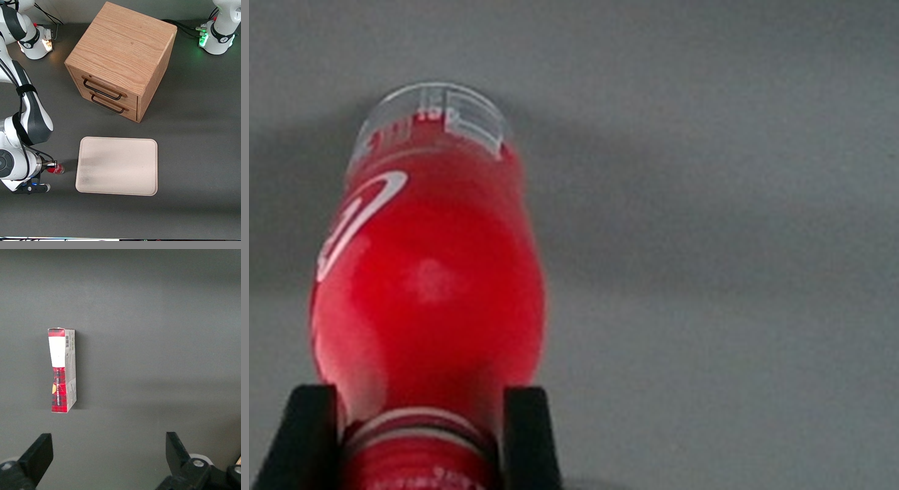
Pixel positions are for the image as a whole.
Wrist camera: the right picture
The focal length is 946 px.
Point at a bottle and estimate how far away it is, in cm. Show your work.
Position in the image: (425, 288)
Endpoints: (314, 348), (529, 384)
Apparent size = √((529 - 314)² + (384 - 348)²) = 218 px
Physical size ≈ 4.1 cm
Distance = focal length × physical size / apparent size = 946 × 4.1 / 218 = 17.8 cm
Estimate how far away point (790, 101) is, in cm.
30.2
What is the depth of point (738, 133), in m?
0.304
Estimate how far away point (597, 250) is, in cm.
31.3
